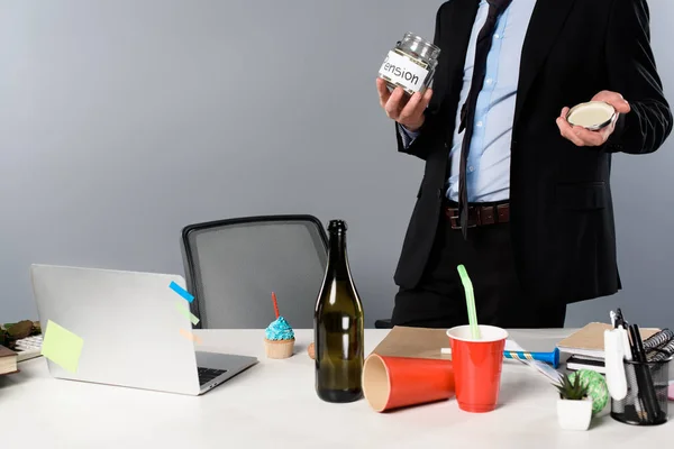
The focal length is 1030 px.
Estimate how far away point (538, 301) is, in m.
2.277
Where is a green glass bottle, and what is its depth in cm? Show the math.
Position in the image: (338, 326)
Edges: (336, 220), (338, 400)
Span in the image = sqrt((338 - 336)^2 + (400 - 220)^2) = 180 px
True span: about 29.1 cm
Depth = focal length * true span / span in the image = 1030 * 29.1 / 180 = 166.5 cm
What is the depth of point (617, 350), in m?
1.507
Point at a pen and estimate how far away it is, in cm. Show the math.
Position in the image: (644, 376)
Edges: (632, 324), (654, 420)
Span in the image = sqrt((654 - 632)^2 + (420 - 324)^2) = 98 px
True span: about 14.6 cm
Depth = focal length * true span / span in the image = 1030 * 14.6 / 98 = 153.4 cm
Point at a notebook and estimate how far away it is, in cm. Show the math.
Position in the image: (592, 340)
Edges: (557, 347), (658, 329)
Span in the image = sqrt((658 - 557)^2 + (347 - 329)^2) = 103 px
True span: about 18.7 cm
Depth = focal length * true span / span in the image = 1030 * 18.7 / 103 = 187.0 cm
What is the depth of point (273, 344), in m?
1.893
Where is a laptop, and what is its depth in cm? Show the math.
Position in the image: (129, 329)
Edges: (33, 282), (228, 378)
Span in the image = sqrt((228 - 33)^2 + (378 - 282)^2) = 217 px
True span: about 36.2 cm
Depth = focal length * true span / span in the image = 1030 * 36.2 / 217 = 171.8 cm
